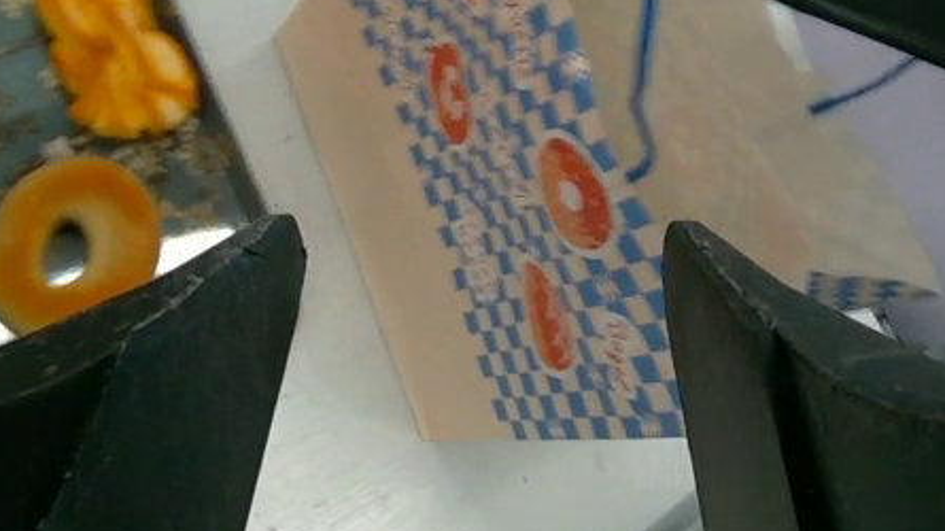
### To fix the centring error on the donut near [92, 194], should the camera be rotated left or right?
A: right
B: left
B

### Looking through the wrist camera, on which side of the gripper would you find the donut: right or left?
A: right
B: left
B

